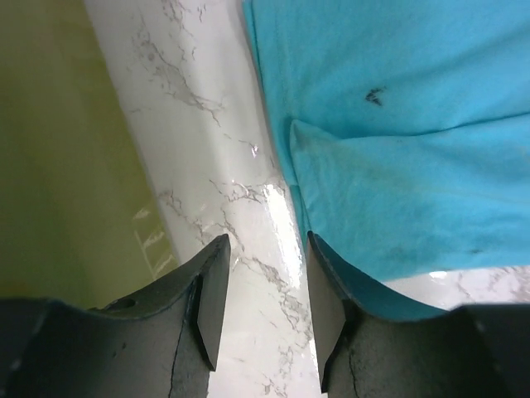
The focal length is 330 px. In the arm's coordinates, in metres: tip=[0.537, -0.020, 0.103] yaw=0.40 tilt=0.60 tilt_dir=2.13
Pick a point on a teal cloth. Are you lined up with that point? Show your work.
Teal cloth: pixel (398, 99)
Spot straight below the gripper: (279, 193)
Offset right in the picture: about 0.073 m
Offset up in the picture: about 0.063 m
Picture right, in the arm's axes = (cos(yaw), sin(yaw)) = (cos(0.40), sin(0.40)) = (0.921, 0.389)
Picture up, in the arm's axes = (-sin(yaw), cos(yaw)) = (-0.389, 0.921)
Move = offset right * picture right + offset up * picture up = 0.073 * (0.921, 0.389) + 0.063 * (-0.389, 0.921) = (0.043, 0.086) m
Target = tip + move = (0.537, -0.020) + (0.043, 0.086) = (0.580, 0.066) m
Distance to move = sqrt(0.043^2 + 0.086^2) = 0.096 m
Lined up (within 0.02 m)? 0.096 >= 0.02, so no
